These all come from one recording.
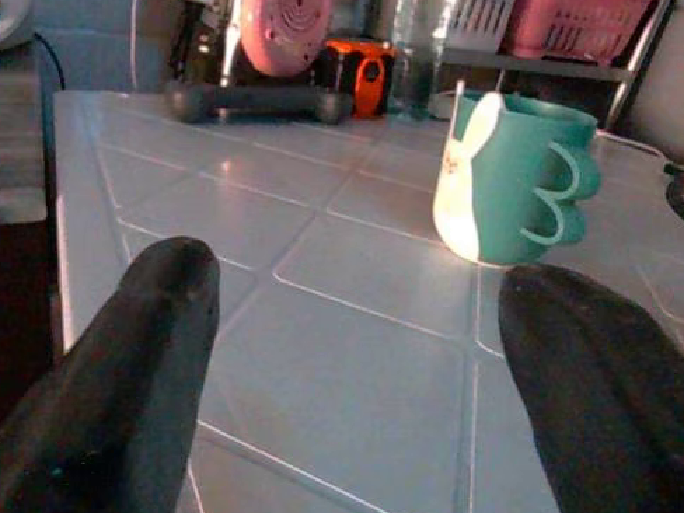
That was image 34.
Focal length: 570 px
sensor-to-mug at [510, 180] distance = 316 millimeters
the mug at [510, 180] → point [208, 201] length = 197 millimeters
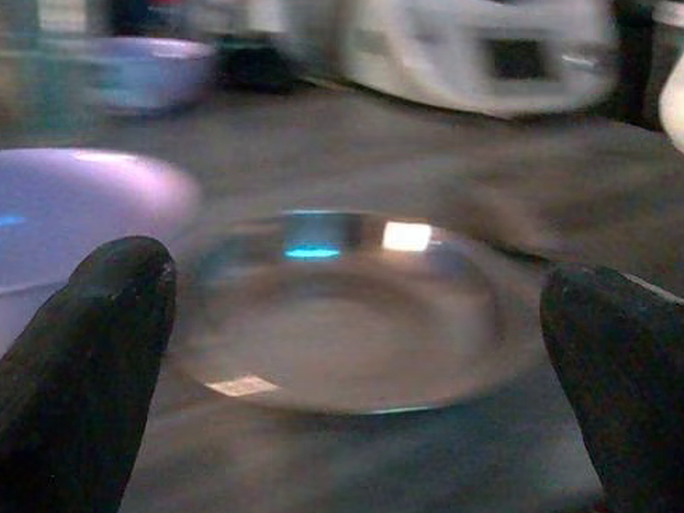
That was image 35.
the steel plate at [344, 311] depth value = 263 millimeters
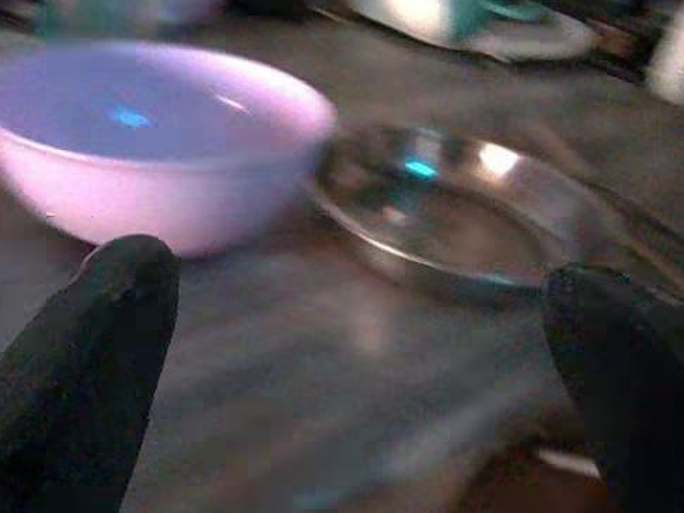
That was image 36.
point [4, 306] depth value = 202 millimeters
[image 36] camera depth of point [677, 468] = 70 millimeters
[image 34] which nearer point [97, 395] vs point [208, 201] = point [97, 395]
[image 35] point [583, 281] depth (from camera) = 95 millimeters
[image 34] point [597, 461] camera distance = 70 millimeters
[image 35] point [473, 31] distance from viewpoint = 610 millimeters
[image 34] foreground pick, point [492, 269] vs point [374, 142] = point [492, 269]
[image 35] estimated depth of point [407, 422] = 221 millimeters
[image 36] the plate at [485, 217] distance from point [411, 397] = 130 millimeters
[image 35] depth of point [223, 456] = 203 millimeters
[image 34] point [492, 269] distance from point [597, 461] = 289 millimeters
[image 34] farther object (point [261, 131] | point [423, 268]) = point [261, 131]
